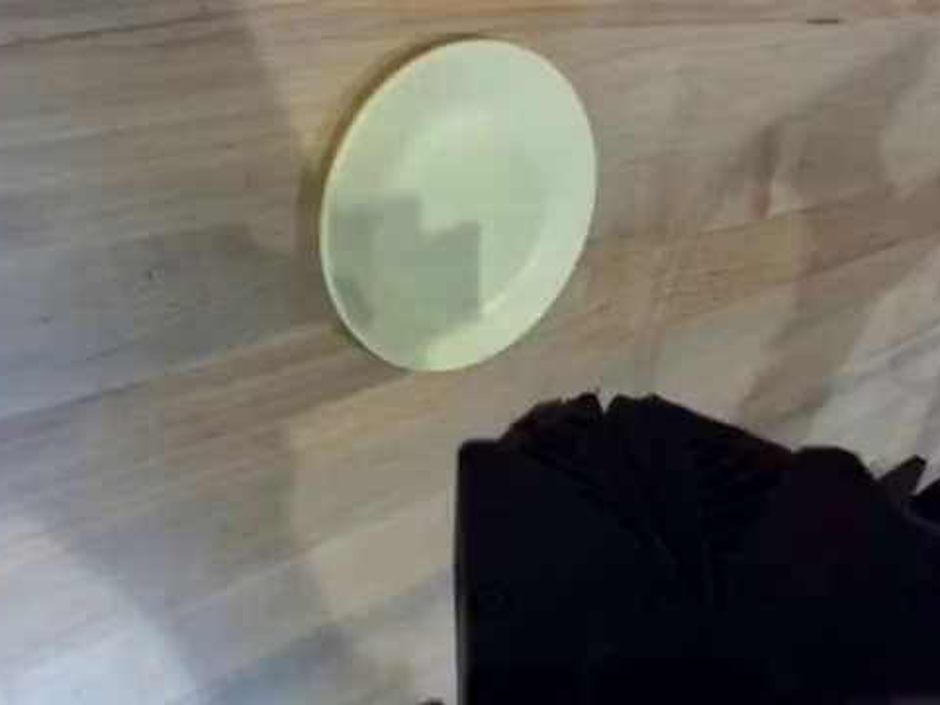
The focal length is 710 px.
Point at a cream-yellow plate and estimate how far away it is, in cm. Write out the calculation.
Pixel: (457, 206)
Edge pixels: (382, 355), (532, 54)
Span in the image = √((532 - 382)² + (355 - 54)²) = 336 px
Physical span ≈ 11.2 cm
Depth = focal length × physical span / span in the image = 710 × 11.2 / 336 = 23.7 cm
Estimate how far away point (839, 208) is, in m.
0.401
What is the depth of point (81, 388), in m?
0.203
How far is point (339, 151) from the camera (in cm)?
21.2
